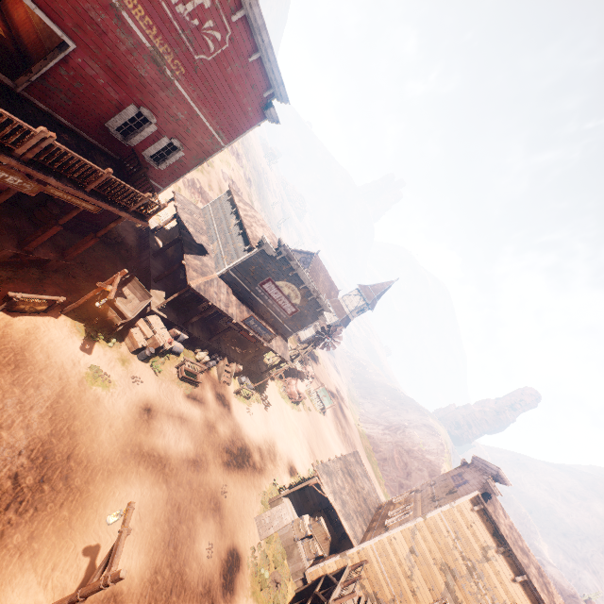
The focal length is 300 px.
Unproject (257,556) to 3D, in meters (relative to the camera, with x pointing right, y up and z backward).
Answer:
(-2.24, -12.69, -15.06)

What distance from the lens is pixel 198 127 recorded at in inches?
545

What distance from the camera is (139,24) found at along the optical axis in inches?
368

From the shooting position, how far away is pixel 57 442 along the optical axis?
32.2 feet

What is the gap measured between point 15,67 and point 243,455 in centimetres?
2035

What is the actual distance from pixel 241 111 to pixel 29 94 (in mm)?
7809

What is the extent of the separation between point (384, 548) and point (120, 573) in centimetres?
1456

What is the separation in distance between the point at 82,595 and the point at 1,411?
18.8ft

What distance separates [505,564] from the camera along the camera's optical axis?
14.2 metres

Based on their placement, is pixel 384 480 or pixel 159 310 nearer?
pixel 159 310

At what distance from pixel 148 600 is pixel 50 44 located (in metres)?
19.1

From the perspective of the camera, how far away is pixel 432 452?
62.0m

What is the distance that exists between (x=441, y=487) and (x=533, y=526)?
89.8 meters

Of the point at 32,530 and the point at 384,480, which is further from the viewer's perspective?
the point at 384,480

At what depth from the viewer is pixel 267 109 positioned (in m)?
14.7

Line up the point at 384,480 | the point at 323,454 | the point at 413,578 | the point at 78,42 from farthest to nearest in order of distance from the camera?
the point at 384,480
the point at 323,454
the point at 413,578
the point at 78,42

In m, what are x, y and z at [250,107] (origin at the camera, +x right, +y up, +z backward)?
(-2.43, 9.22, -14.29)

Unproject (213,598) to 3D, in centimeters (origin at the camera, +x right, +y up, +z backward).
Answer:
(-347, -1169, -1189)

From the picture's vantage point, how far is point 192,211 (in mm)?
22266

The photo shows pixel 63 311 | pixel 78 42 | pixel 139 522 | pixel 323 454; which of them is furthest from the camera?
pixel 323 454

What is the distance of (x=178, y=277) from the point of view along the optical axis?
20.5 meters

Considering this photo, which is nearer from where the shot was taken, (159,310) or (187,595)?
(187,595)

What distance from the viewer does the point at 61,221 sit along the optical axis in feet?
36.6
